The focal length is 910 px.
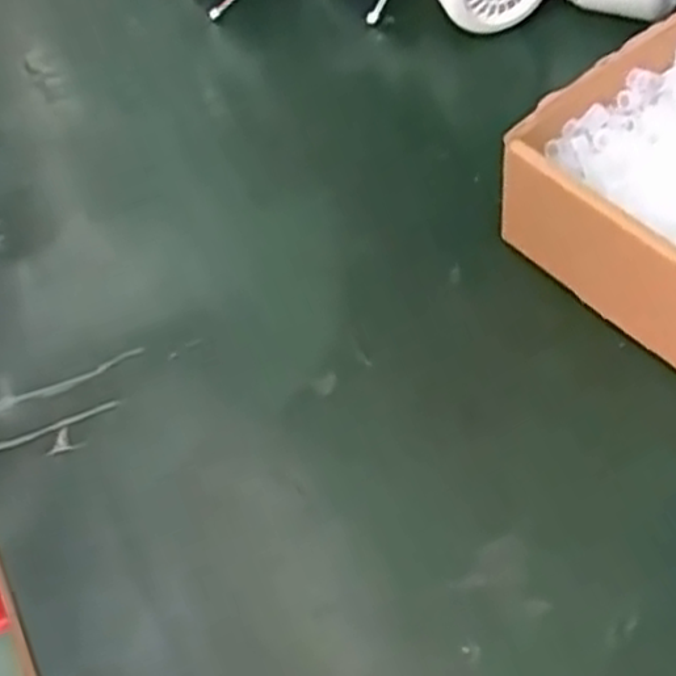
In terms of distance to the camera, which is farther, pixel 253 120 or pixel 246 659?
pixel 253 120

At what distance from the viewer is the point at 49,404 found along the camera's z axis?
0.347 meters

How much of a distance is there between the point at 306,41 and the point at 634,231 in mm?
266

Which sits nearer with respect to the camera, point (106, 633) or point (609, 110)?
point (106, 633)

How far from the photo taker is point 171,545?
1.010 ft

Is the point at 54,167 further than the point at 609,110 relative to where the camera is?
Yes

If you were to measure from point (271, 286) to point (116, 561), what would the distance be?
13.4cm

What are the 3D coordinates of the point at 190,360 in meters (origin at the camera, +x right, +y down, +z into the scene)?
(-0.057, 0.009, 0.360)

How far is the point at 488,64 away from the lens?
477mm

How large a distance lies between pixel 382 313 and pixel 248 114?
0.502ft

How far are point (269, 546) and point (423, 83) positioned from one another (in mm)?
282

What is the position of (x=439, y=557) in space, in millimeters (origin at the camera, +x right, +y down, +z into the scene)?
(34, 73, 300)

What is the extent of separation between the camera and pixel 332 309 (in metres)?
0.374

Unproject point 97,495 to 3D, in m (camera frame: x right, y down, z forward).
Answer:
(-0.084, 0.056, 0.322)

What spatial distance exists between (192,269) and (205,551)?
0.447ft

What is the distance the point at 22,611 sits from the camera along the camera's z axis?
0.291 meters

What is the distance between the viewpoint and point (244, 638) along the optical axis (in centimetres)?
28.7

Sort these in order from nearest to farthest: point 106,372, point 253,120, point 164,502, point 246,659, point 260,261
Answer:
point 246,659, point 164,502, point 106,372, point 260,261, point 253,120

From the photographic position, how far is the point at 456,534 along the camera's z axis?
0.306 meters

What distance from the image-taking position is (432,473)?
1.064ft

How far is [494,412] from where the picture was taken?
1.112ft

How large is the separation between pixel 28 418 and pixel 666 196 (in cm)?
25.4

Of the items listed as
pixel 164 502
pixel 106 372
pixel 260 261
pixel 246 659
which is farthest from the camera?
pixel 260 261
